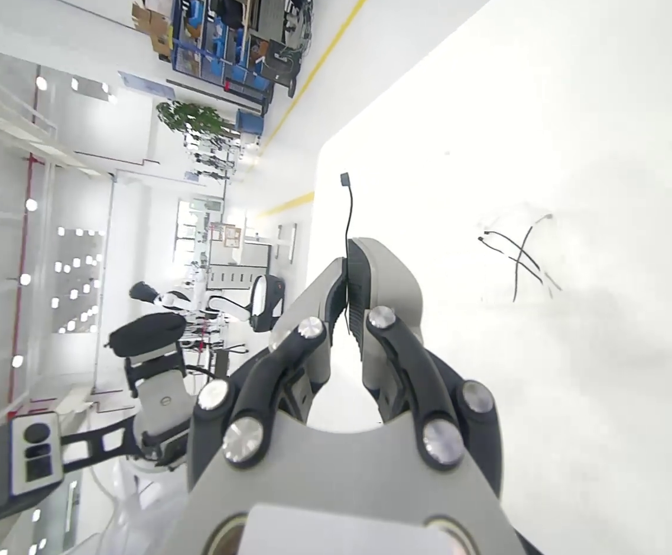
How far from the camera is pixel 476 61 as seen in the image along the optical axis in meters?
0.30

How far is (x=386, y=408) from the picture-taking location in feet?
0.29

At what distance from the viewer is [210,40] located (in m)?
3.72

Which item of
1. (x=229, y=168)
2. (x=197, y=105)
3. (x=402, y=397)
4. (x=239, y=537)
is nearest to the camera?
(x=239, y=537)

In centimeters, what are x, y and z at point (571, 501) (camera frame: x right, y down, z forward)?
(19.9, 18.7, 23.3)

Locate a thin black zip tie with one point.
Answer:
(345, 180)

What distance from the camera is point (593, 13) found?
0.659 ft

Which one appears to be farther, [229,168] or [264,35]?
[229,168]

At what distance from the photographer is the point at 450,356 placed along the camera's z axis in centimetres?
34.3

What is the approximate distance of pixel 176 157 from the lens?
224.19 inches

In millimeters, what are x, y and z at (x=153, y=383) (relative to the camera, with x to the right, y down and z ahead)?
(-186, 106, 291)

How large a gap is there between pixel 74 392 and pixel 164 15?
658.0 cm

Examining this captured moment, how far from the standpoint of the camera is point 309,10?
3011mm

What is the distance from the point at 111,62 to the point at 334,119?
3.82m

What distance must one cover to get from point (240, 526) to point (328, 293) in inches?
2.65

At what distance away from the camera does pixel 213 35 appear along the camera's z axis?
368.7 cm

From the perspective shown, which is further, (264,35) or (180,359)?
(264,35)

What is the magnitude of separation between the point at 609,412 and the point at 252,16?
4.56m
